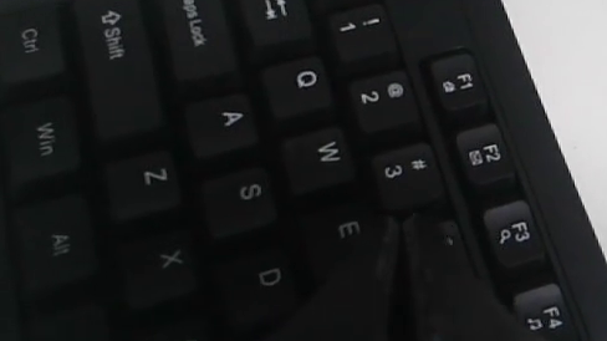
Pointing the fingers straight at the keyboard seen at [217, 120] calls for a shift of 4.2 centimeters to the left and 2.4 centimeters up.
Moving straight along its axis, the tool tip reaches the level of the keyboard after 3.3 centimeters.
